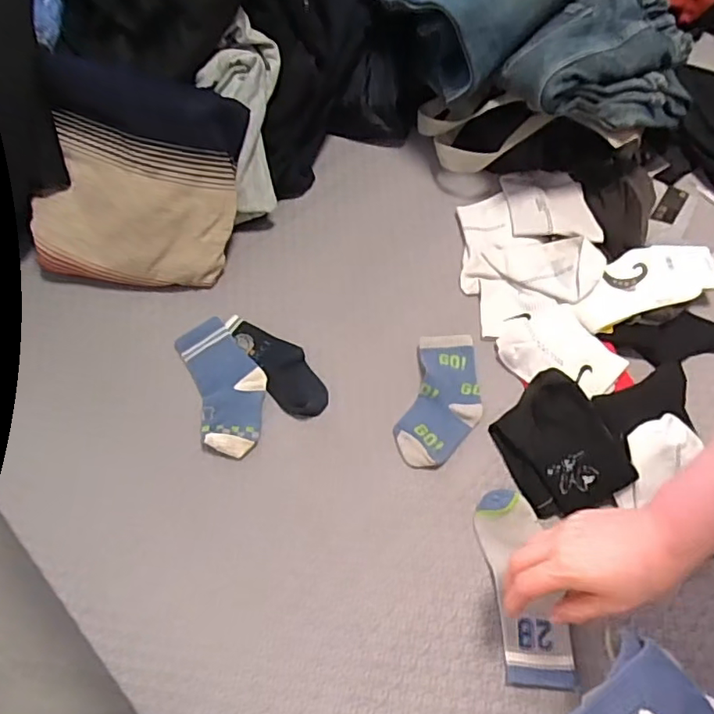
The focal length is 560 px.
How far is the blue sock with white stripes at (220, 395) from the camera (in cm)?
64.2
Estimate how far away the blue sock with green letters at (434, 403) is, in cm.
63.3
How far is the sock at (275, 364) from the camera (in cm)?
66.0
